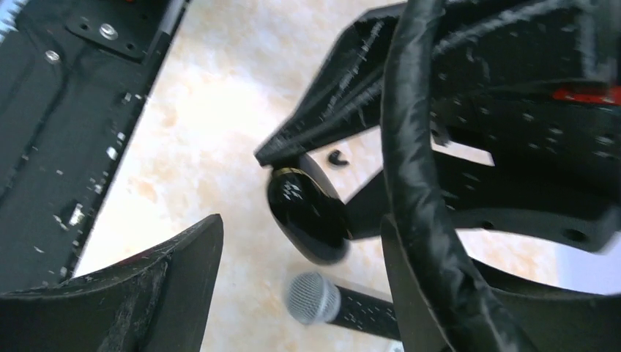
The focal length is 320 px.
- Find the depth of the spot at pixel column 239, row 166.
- 34.6 cm
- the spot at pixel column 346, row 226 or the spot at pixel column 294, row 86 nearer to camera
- the spot at pixel column 346, row 226
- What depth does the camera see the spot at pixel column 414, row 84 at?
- 6.0 cm
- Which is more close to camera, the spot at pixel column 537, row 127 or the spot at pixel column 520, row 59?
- the spot at pixel column 520, row 59
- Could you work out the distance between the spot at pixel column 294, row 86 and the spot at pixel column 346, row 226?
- 28.3 cm
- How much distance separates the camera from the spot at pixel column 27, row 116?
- 26.7 cm
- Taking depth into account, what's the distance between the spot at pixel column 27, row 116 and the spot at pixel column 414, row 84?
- 33.6 cm
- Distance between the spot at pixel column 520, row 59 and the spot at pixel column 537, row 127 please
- 4.0 cm
